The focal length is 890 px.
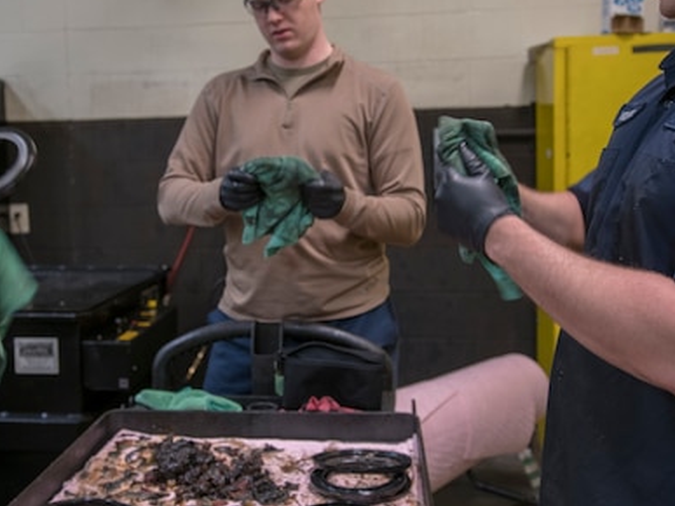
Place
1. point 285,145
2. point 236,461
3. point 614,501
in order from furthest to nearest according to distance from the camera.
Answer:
point 285,145 > point 236,461 > point 614,501

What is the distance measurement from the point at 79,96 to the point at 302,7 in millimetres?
1796

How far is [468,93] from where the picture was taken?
3.70 meters

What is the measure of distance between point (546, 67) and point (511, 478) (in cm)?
160

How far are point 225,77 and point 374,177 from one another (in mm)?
509

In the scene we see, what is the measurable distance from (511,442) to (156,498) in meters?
1.74

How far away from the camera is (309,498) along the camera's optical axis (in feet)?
4.79

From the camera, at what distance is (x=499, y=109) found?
3.69m

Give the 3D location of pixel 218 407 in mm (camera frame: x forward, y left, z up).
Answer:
(1804, 244, -315)

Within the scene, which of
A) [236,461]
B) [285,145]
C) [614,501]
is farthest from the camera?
[285,145]

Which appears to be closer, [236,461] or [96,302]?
[236,461]

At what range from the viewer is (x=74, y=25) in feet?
12.2

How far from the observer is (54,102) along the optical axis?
12.4ft

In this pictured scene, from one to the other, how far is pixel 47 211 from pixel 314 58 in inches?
73.9

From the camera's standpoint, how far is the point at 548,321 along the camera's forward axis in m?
3.60

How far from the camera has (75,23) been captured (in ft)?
12.2

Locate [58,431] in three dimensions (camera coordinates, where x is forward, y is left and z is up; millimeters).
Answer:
(2529, 815, -523)

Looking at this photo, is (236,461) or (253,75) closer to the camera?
(236,461)

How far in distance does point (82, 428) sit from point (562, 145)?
191cm

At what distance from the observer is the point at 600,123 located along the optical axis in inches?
127

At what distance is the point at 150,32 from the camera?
372 centimetres

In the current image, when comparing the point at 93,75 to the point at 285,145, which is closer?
the point at 285,145

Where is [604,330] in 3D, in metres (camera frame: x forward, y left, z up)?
(1.07, -0.30, -0.09)
